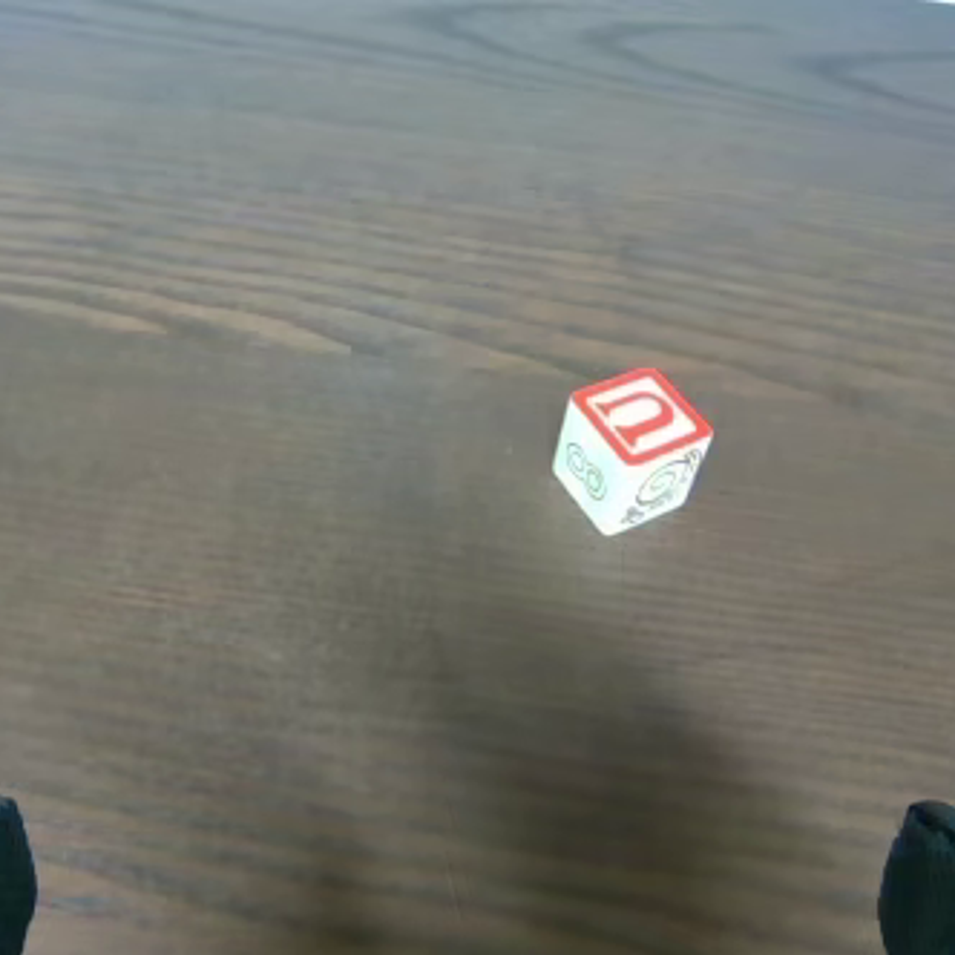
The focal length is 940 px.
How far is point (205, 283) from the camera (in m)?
0.323
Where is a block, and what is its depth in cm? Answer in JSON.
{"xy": [637, 432], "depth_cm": 25.2}
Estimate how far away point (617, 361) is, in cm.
31.5
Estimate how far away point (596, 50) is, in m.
0.457
